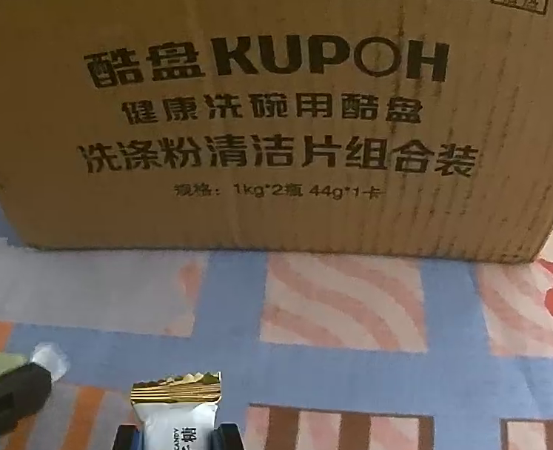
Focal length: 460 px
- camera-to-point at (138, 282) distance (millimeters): 181
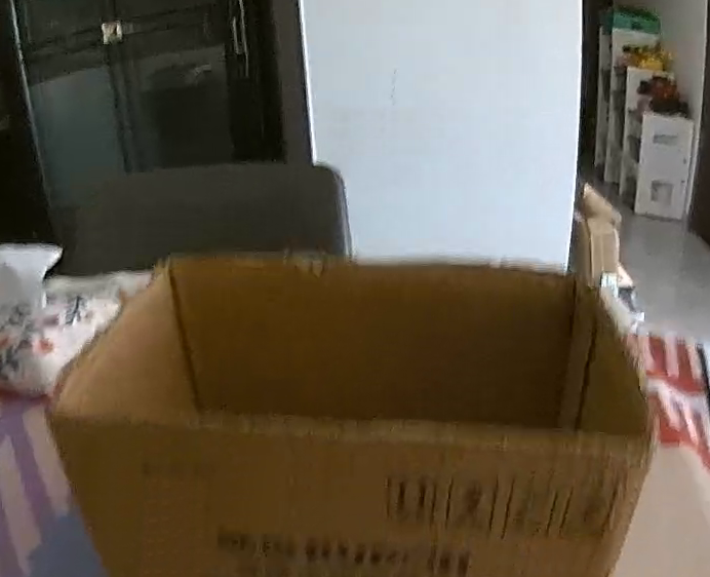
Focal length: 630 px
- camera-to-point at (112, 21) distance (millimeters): 1461
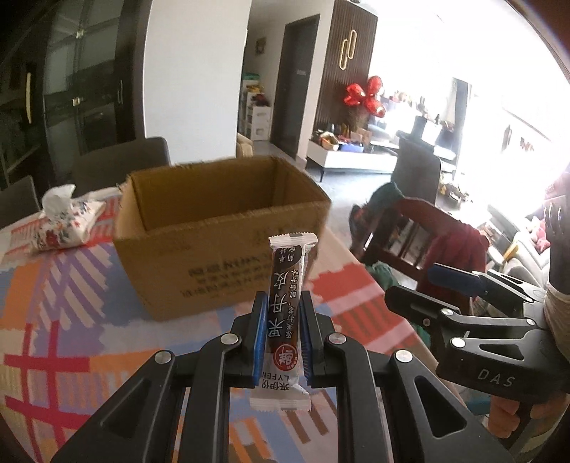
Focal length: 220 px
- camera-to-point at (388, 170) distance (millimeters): 2743
